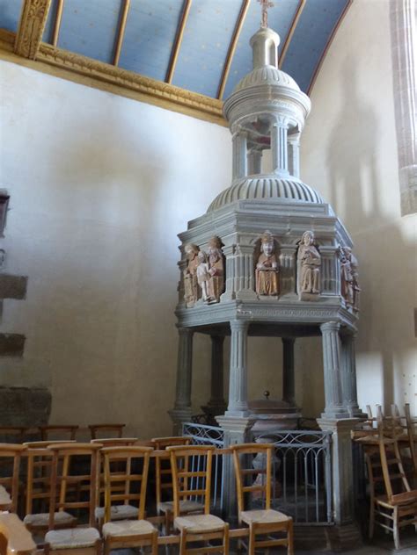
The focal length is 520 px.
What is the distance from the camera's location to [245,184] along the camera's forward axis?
5949mm

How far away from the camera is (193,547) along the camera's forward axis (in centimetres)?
441

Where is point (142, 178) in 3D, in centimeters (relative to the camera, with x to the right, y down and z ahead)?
(-95, -142, 739)

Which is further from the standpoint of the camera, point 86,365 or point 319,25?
point 319,25

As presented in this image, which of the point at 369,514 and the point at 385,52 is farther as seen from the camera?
the point at 385,52

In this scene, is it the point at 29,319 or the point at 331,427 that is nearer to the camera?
the point at 331,427

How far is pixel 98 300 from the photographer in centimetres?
677

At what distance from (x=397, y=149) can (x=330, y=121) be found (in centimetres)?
159

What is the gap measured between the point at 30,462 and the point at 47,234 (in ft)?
11.9

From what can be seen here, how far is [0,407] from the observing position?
5977 millimetres

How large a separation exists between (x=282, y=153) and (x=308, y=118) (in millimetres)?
2924

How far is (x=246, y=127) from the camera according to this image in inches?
257

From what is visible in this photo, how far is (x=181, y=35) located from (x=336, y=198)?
10.9 ft

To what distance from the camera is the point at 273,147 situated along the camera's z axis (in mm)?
6234

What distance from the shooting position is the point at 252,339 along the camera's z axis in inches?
306

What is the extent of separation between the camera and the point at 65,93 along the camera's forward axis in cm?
708

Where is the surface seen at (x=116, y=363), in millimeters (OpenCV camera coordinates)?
(-1196, 1127, 6723)

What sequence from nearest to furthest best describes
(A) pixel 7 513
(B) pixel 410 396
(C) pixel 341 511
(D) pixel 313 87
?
(A) pixel 7 513
(C) pixel 341 511
(B) pixel 410 396
(D) pixel 313 87

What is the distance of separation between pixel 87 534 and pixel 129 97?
19.9ft

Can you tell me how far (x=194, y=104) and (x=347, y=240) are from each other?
3569 millimetres

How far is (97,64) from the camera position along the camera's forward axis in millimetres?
7289

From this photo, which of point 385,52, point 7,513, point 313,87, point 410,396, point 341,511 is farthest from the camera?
point 313,87

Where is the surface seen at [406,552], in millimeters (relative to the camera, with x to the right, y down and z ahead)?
(1717, 2387, 4473)
